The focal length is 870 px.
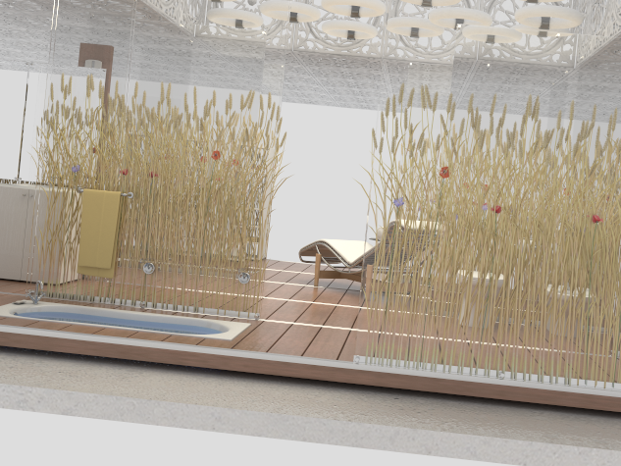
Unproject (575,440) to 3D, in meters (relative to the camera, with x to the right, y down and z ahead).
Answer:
(1.42, 1.11, 4.63)

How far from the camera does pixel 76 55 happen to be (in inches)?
264

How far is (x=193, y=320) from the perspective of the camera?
254 inches

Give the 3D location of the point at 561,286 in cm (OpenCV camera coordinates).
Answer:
(150, 32, 514)

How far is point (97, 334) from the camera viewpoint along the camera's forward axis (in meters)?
5.59

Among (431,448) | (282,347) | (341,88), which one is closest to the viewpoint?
(431,448)

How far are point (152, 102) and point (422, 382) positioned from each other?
3.00 m

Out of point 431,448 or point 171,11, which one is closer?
point 431,448

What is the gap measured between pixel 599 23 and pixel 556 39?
27cm

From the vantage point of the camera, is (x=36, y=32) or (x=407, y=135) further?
(x=36, y=32)

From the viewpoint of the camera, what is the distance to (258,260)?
6619 millimetres

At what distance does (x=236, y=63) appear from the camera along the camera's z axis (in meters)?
6.57

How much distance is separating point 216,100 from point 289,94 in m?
10.9

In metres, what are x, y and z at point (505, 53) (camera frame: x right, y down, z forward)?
(1.17, -1.08, 5.11)

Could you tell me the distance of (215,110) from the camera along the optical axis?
6.61 meters

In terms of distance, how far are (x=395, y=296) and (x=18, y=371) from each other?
2219mm

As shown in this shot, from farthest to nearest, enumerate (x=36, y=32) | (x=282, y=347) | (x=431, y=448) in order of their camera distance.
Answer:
(x=36, y=32) → (x=282, y=347) → (x=431, y=448)

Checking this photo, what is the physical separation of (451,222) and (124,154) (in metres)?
2.77

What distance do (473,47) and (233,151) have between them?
7.20 feet

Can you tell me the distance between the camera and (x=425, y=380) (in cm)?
528

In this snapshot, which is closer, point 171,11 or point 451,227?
point 451,227

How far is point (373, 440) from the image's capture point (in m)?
4.63

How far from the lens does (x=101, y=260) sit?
6672 millimetres
